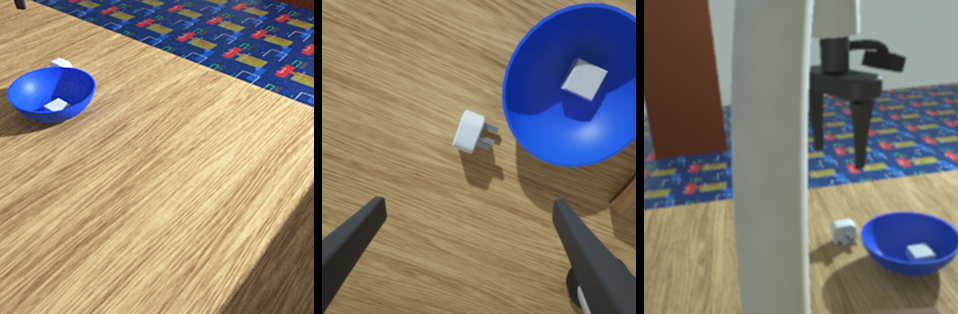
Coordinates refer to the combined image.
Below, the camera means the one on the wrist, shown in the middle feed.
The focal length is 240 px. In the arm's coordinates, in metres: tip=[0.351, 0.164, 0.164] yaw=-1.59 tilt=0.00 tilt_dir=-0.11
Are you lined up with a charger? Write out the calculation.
Charger: pixel (473, 133)
Where the gripper would land: (478, 141)
Offset right in the picture ≈ -0.005 m
Offset up in the picture ≈ 0.016 m
Picture right, in the arm's axes = (cos(yaw), sin(yaw)) = (cos(-1.59), sin(-1.59)) = (-0.019, -1.000)
Picture up, in the arm's axes = (-sin(yaw), cos(yaw)) = (1.000, -0.019)
Move = offset right * picture right + offset up * picture up = -0.005 * (-0.019, -1.000) + 0.016 * (1.000, -0.019) = (0.016, 0.005) m
New position = tip + move = (0.351, 0.164) + (0.016, 0.005) = (0.367, 0.169) m
Distance to move = sqrt(0.016^2 + 0.005^2) = 0.017 m
Lined up (within 0.02 m)? 0.017 < 0.02, so yes
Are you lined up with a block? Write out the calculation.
Block: pixel (583, 79)
Where the gripper would land: (478, 141)
Offset right in the picture ≈ 0.105 m
Offset up in the picture ≈ 0.069 m
Picture right, in the arm's axes = (cos(yaw), sin(yaw)) = (cos(-1.59), sin(-1.59)) = (-0.019, -1.000)
Picture up, in the arm's axes = (-sin(yaw), cos(yaw)) = (1.000, -0.019)
Move = offset right * picture right + offset up * picture up = 0.105 * (-0.019, -1.000) + 0.069 * (1.000, -0.019) = (0.067, -0.106) m
New position = tip + move = (0.351, 0.164) + (0.067, -0.106) = (0.418, 0.058) m
Distance to move = sqrt(0.067^2 + (-0.106)^2) = 0.125 m
Lined up (within 0.02 m)? 0.125 >= 0.02, so no
